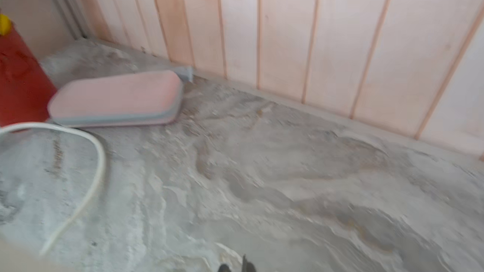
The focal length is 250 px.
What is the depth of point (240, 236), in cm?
22.8
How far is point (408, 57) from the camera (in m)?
0.265
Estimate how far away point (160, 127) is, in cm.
33.8
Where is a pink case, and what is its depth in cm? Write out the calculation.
Position in the image: (115, 99)
Endpoints: (50, 101), (182, 96)
Apparent span = sqrt((182 - 50)^2 + (101 - 96)^2) = 132 px
Physical span: about 18.1 cm
Depth = focal length * physical span / apparent span = 250 * 18.1 / 132 = 34.3 cm
